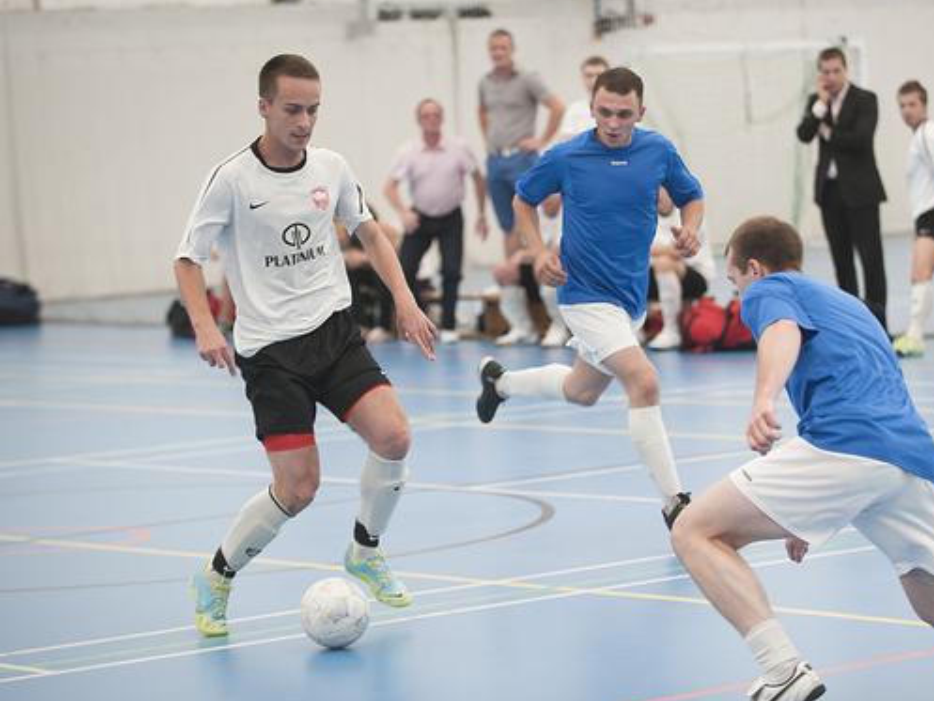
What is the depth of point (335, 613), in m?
7.465
